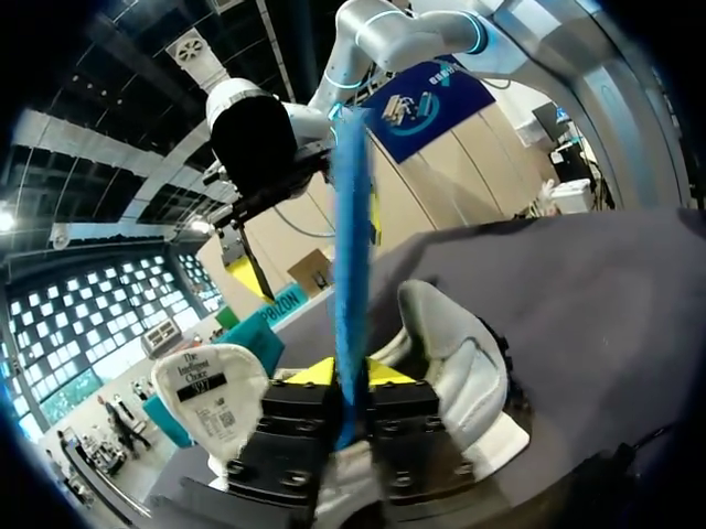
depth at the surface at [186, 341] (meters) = 2.4
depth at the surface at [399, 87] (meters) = 1.4
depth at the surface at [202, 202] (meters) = 7.2
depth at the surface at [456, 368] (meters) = 0.1
